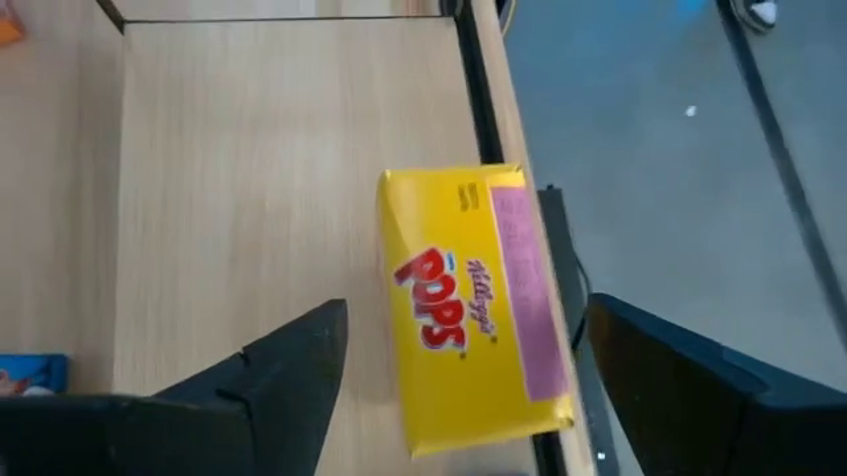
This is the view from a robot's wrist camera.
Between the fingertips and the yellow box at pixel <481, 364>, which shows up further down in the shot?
The yellow box at pixel <481, 364> is further down in the shot.
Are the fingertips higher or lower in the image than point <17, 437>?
The fingertips are higher in the image.
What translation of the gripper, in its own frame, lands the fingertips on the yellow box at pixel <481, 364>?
I'd say 0.2 centimetres to the right, 0.9 centimetres down and 0.9 centimetres back.
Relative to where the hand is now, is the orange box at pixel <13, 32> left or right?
I'm going with left.
